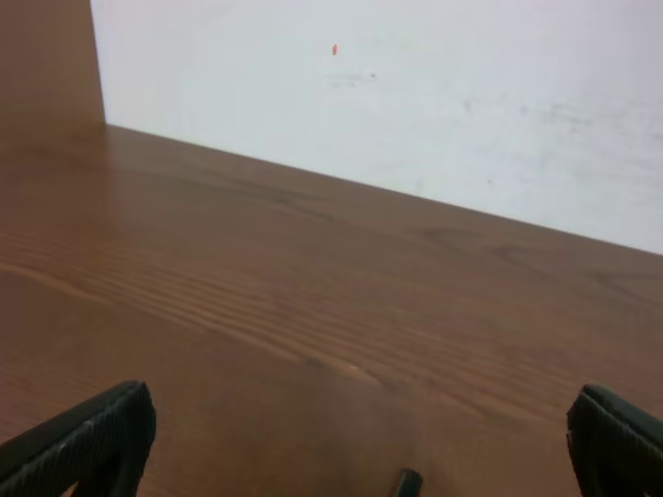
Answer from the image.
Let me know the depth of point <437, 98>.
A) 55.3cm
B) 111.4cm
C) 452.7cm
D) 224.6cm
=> A)
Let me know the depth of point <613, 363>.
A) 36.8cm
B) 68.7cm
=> A)
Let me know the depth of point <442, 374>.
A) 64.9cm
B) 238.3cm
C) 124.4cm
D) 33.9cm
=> D)
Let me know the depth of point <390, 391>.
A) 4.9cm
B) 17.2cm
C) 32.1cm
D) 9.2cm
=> C)
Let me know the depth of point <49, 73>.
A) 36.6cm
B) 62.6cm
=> B)
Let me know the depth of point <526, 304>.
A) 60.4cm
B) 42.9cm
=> B)
